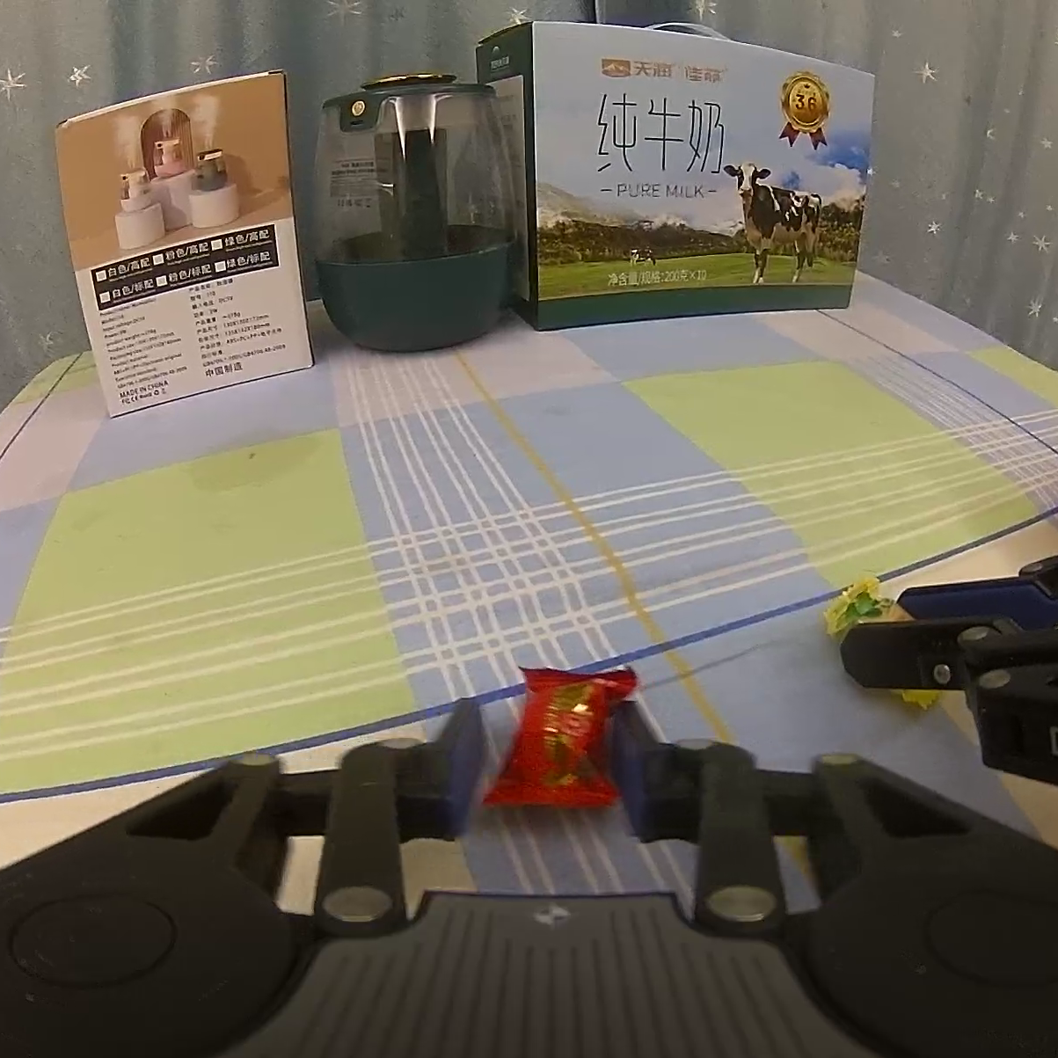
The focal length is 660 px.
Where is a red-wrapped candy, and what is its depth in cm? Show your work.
Position in the image: (559, 740)
Opposite edges: (548, 808), (572, 673)
Apparent size = √((572 - 548)² + (808 - 673)²) = 137 px
True size ≈ 3.3 cm
Distance from the camera = focal length · true size / apparent size = 660 · 3.3 / 137 = 15.9 cm
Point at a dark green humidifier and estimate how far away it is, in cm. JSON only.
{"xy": [418, 229], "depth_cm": 33.7}
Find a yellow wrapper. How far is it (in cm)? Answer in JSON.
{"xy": [857, 606], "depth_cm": 18.3}
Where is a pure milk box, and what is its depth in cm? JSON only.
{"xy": [700, 176], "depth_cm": 37.1}
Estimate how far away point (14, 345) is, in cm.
44.9
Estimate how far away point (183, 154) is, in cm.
26.0
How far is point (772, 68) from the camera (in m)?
0.334
